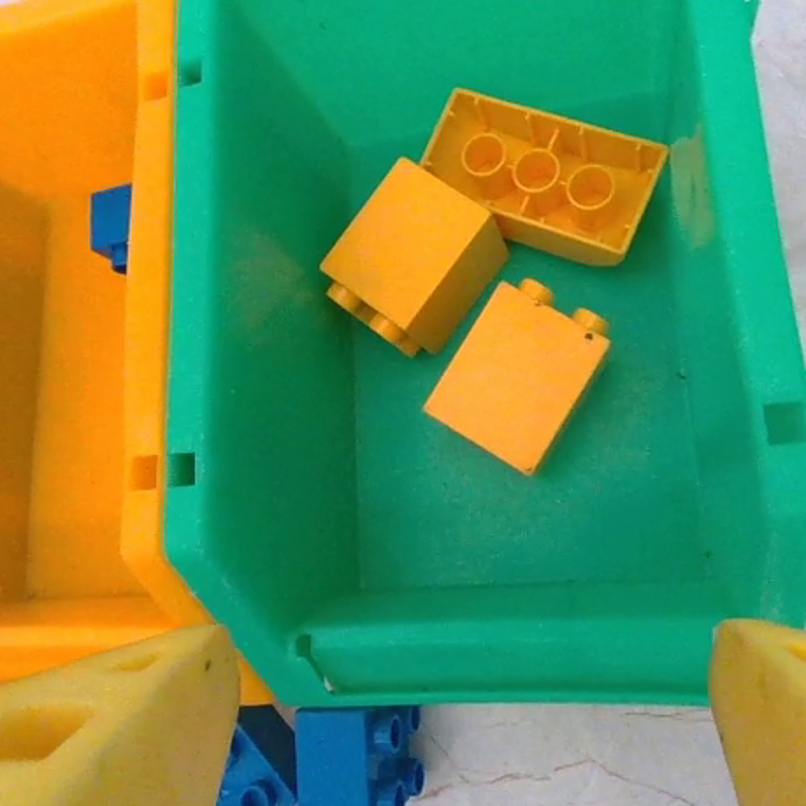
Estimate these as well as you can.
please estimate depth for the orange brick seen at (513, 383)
Approximately 16.9 cm.

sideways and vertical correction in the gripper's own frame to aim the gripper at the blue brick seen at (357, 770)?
Left: 2.7 cm, down: 8.4 cm.

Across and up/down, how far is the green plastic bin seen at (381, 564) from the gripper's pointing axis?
Left: 2.5 cm, down: 6.0 cm.

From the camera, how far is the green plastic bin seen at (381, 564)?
Approximately 20.2 cm.

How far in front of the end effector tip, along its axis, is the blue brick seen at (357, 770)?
Approximately 4.3 cm.

